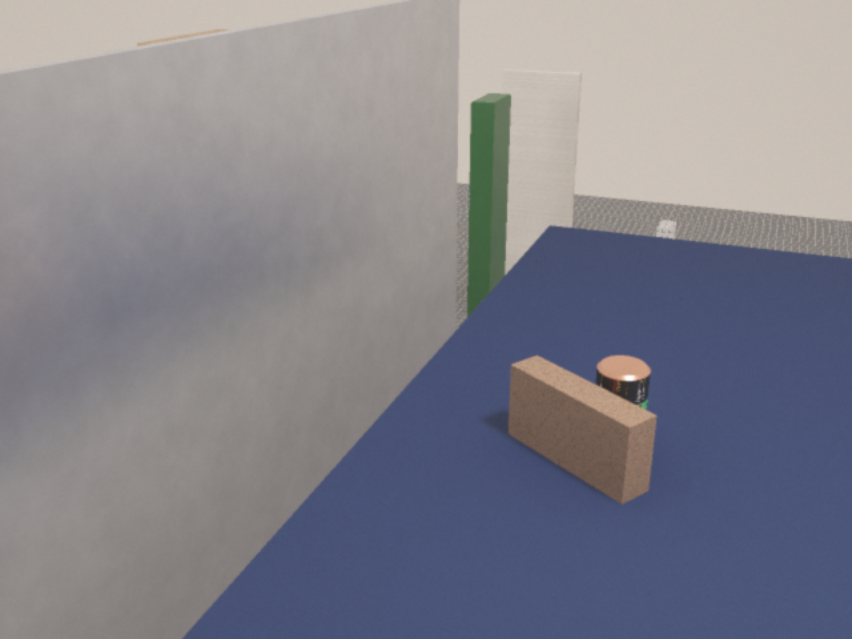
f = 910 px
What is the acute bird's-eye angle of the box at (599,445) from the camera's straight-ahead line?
36°.

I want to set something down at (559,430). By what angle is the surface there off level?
90°.

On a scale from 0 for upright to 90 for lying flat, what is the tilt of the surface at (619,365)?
90°.

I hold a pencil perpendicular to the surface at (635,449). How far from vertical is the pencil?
90°.

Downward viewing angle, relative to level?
23°.

